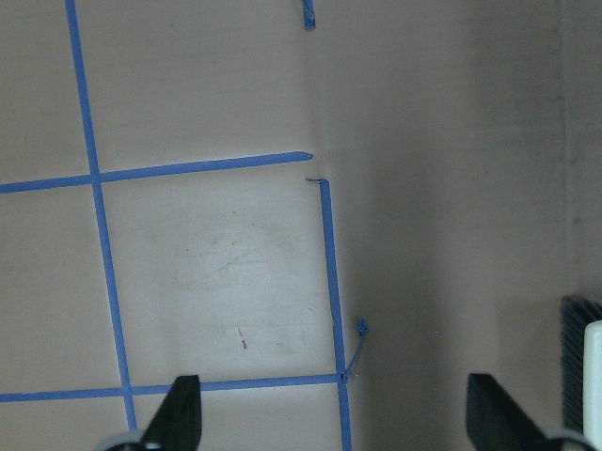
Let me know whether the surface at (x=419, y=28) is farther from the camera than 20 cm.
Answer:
yes
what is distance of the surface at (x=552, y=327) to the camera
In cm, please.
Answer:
The camera is 44.6 cm from the surface at (x=552, y=327).
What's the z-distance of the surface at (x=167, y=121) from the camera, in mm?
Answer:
451 mm or so.
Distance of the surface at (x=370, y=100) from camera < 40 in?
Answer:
yes
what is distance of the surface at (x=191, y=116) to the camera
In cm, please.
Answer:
Around 44.9 cm.
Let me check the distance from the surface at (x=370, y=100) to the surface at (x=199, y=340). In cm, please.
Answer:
Roughly 31.1 cm in a straight line.
